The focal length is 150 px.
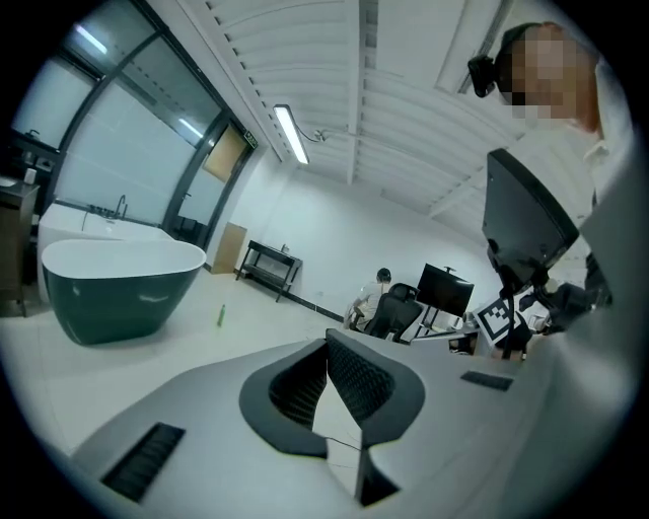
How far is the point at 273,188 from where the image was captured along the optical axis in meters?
3.024

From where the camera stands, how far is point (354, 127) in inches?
60.49

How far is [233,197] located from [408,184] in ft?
10.458

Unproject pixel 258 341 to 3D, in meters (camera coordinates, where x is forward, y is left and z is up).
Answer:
(1.392, 0.700, -0.881)

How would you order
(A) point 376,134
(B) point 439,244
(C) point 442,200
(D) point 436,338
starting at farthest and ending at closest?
1. (B) point 439,244
2. (C) point 442,200
3. (A) point 376,134
4. (D) point 436,338

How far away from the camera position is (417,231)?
9.186ft

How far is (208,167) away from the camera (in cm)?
182.9

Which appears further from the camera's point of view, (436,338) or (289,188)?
(289,188)

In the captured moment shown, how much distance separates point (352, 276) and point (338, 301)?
0.567m

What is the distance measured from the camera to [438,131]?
120.3 cm

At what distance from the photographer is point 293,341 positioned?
5.516ft

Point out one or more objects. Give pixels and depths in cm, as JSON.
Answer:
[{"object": "distant bottle", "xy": [220, 316], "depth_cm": 132.1}]

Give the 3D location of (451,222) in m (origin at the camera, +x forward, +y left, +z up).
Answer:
(2.661, -2.661, 0.716)

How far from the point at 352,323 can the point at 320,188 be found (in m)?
2.665

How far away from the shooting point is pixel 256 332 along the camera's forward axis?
150.5 centimetres

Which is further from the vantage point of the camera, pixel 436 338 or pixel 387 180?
pixel 387 180

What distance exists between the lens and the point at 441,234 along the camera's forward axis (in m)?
2.740

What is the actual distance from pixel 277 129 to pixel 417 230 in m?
3.307
